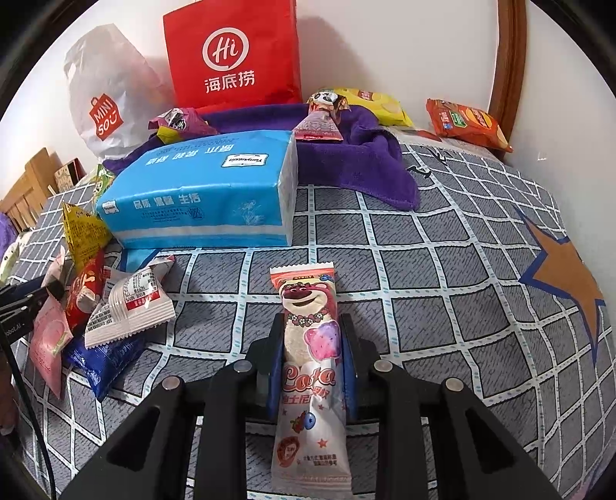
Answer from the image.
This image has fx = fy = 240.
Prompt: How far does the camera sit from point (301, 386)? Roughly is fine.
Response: Somewhere near 8 centimetres.

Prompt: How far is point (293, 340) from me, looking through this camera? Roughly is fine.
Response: Approximately 10 centimetres.

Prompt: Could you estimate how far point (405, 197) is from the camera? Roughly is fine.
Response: Somewhere near 19 centimetres.

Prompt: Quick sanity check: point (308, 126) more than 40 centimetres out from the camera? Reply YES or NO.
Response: NO.

